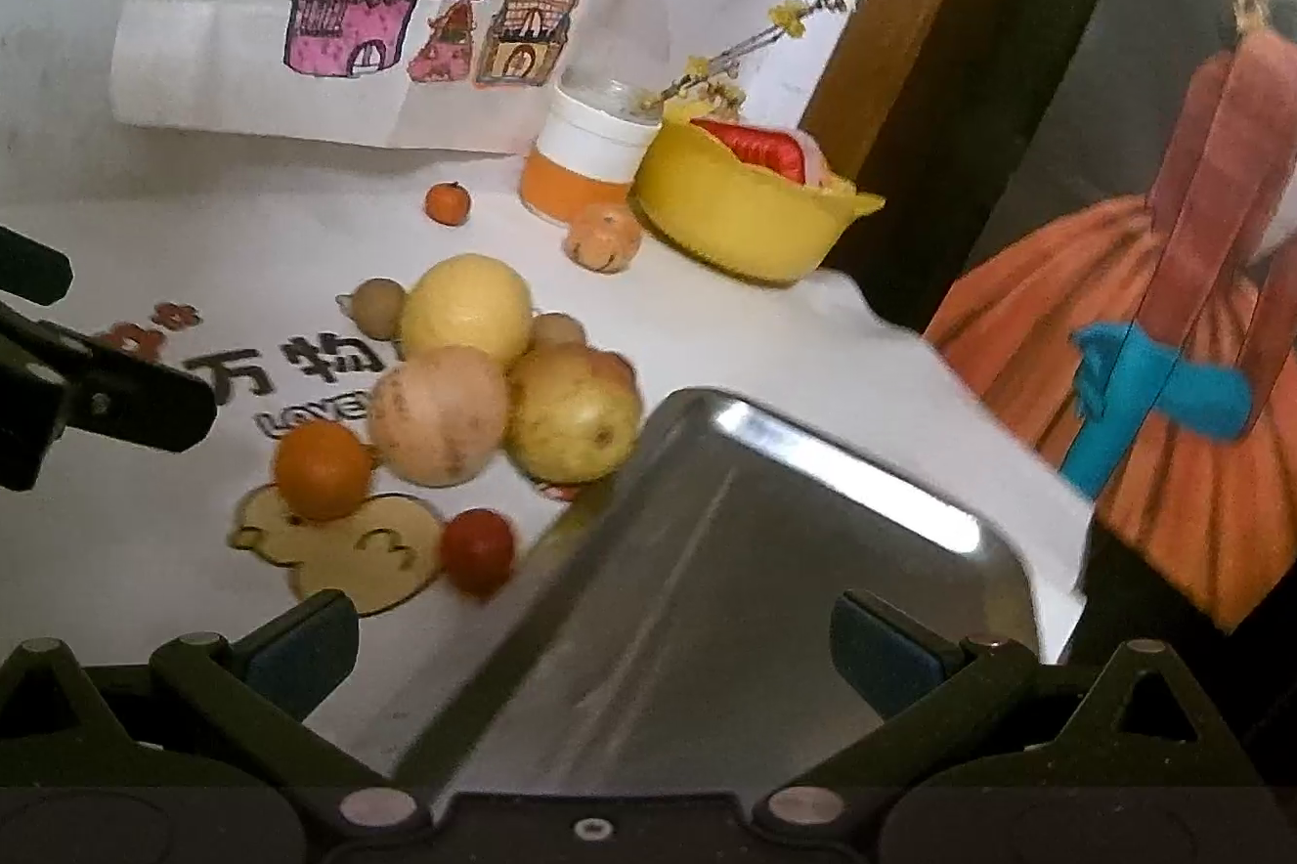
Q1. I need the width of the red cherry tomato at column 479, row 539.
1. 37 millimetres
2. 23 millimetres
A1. 2

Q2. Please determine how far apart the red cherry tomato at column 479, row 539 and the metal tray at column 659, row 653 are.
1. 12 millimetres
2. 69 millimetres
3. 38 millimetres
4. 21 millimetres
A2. 2

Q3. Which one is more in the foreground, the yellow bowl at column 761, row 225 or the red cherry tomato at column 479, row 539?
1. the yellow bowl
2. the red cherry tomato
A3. 2

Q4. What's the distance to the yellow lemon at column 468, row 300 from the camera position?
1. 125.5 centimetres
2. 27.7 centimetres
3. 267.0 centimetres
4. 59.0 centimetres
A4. 2

